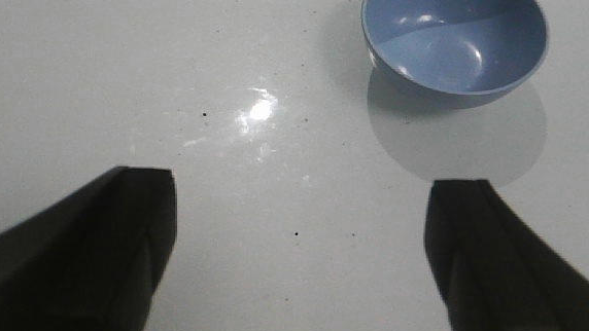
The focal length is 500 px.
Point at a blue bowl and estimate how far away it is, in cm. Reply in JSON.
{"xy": [456, 32], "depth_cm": 42.5}
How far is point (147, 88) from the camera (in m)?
0.398
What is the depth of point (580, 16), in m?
0.447
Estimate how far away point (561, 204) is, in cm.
34.9
